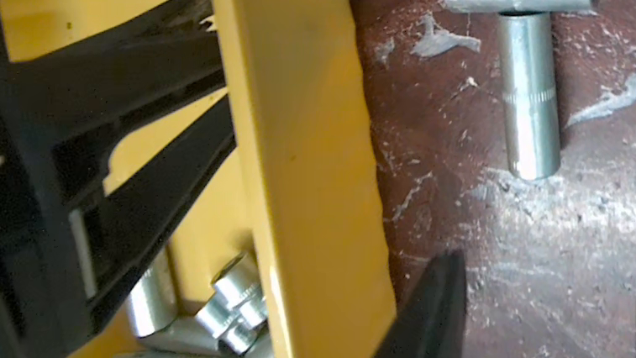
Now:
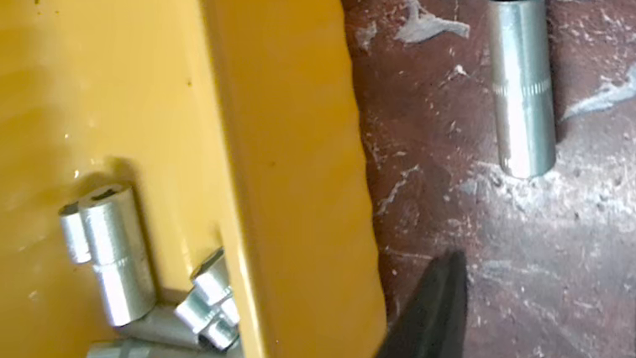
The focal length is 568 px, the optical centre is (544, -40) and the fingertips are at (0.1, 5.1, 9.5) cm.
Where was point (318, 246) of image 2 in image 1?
[341, 244]
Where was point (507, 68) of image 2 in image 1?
[516, 78]
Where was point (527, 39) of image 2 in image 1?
[534, 52]
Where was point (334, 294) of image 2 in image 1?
[354, 291]
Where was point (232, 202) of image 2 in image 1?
[264, 208]
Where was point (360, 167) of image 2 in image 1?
[372, 175]
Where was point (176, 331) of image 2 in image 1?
[197, 338]
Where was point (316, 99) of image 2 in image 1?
[333, 111]
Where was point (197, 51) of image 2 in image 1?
[233, 69]
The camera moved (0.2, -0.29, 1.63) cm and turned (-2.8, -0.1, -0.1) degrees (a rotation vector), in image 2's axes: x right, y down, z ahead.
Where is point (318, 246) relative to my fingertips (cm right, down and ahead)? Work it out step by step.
Same point in image 1: (341, 244)
Lens distortion: small
Without the rotation = (341, 244) rotated by (2.8, 0.1, 0.1) degrees = (346, 210)
Shift in y = 210 - 246 = -36 px
Pixels from centre = 210 - (-40) = 250 px
Depth = (focal length * move down - pixels from centre * move ahead) / shift = (568 * (-0.29) - 250 * 1.63) / (-36) = (-164.72 - 407.5) / (-36) = -572.22 / (-36) = 15.9 cm
Right of the camera: about -6.3 cm
Down from the camera: about 7.5 cm
From the fingertips = (right, down, depth) - fingertips = (-6.3, 7.5, 15.9) - (0.1, 5.1, 9.5) = (-6.4, 2.4, 6.4) cm
Is that point where the fingertips would close? no
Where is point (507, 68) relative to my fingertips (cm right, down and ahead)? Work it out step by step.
Same point in image 1: (516, 78)
Lens distortion: small
Without the rotation = (516, 78) rotated by (2.8, 0.1, 0.1) degrees = (517, 49)
Shift in y = 49 - 68 = -19 px
Pixels from centre = 49 - (-40) = 89 px
Depth = (focal length * move down - pixels from centre * move ahead) / shift = (568 * (-0.29) - 89 * 1.63) / (-19) = (-164.72 - 145.07) / (-19) = -309.79 / (-19) = 16.3 cm
Right of the camera: about -1.1 cm
Down from the camera: about 2.9 cm
From the fingertips = (right, down, depth) - fingertips = (-1.1, 2.9, 16.3) - (0.1, 5.1, 9.5) = (-1.2, -2.2, 6.8) cm
Is that point where the fingertips would close? no
